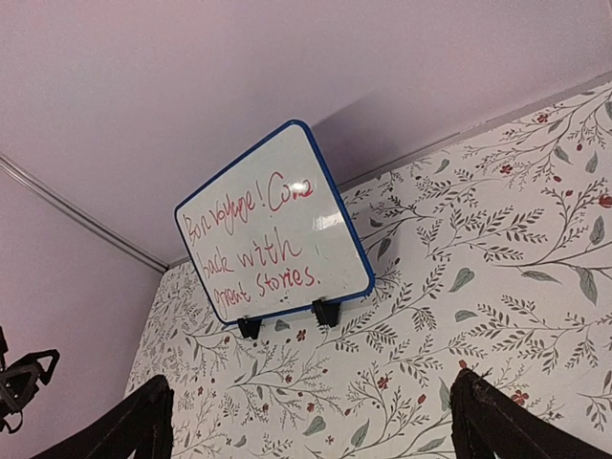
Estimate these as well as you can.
**Should the end effector go left or right so it's aligned with the whiteboard at x=273, y=244?**
left

**Along the direction of approach, how far does the whiteboard at x=273, y=244 lie ahead of the tips in cm? Number only.**
29.5

